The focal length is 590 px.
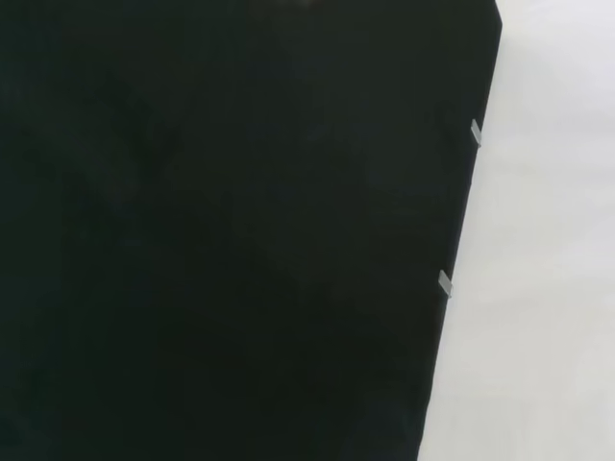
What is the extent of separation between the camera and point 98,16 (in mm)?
346

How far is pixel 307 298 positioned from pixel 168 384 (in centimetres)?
16.6

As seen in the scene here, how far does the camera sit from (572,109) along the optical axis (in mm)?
858

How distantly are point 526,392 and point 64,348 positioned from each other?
53.5cm

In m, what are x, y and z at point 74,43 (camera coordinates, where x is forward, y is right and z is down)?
(0.332, -0.132, -0.106)

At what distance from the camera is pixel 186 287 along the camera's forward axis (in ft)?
1.311

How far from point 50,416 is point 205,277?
13.5 centimetres

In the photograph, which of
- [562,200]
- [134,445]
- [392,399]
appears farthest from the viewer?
[562,200]

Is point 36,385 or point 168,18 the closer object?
point 36,385

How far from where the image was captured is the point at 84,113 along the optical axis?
33.7cm

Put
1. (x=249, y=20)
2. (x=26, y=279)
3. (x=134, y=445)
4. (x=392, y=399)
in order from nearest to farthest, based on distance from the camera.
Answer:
1. (x=26, y=279)
2. (x=134, y=445)
3. (x=249, y=20)
4. (x=392, y=399)

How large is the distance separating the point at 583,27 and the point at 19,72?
2.889 ft

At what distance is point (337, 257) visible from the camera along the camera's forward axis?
0.563 m

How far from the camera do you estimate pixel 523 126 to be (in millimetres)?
891

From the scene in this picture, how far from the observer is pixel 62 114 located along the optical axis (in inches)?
12.83

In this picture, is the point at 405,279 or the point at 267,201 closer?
the point at 267,201

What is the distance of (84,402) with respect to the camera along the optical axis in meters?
0.334

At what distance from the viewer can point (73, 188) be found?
33.0 cm

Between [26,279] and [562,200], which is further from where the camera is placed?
[562,200]

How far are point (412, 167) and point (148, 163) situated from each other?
407 millimetres

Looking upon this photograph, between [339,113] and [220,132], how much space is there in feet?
0.570

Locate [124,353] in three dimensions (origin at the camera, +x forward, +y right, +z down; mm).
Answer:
(357, -112, 74)

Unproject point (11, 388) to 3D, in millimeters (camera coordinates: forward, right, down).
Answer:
(299, -151, 80)
